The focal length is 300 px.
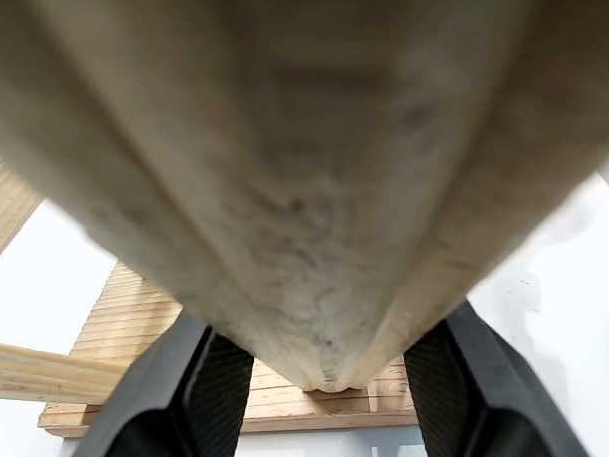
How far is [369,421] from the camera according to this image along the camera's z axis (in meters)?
0.141

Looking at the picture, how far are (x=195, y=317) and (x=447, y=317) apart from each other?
0.055m

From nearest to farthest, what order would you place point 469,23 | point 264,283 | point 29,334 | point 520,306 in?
1. point 469,23
2. point 264,283
3. point 520,306
4. point 29,334

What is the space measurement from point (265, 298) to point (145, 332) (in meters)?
0.182

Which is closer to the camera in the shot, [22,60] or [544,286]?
[22,60]

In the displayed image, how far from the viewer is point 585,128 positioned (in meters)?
0.033

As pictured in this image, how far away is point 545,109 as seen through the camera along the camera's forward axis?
0.032m

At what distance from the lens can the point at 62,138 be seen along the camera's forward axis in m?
0.037

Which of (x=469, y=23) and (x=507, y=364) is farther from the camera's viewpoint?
(x=507, y=364)

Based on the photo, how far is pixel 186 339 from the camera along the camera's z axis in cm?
6.4

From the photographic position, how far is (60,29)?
3.1cm

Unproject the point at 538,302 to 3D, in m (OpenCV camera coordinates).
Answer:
(0.156, 0.049, 0.193)

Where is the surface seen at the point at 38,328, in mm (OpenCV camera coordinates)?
(-220, 83, 256)

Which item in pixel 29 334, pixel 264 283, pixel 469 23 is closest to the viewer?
pixel 469 23

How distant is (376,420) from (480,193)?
14.2 centimetres

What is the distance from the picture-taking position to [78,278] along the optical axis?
0.938ft

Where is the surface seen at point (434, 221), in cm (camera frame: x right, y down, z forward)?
(1.8, -0.1, 4.2)

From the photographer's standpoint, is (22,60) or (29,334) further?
(29,334)

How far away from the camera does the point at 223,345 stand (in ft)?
0.223

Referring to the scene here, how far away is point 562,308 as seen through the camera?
0.187 metres

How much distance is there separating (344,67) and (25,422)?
30.1 centimetres

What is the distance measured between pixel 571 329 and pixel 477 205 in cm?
20.9

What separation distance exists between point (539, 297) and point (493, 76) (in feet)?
0.732
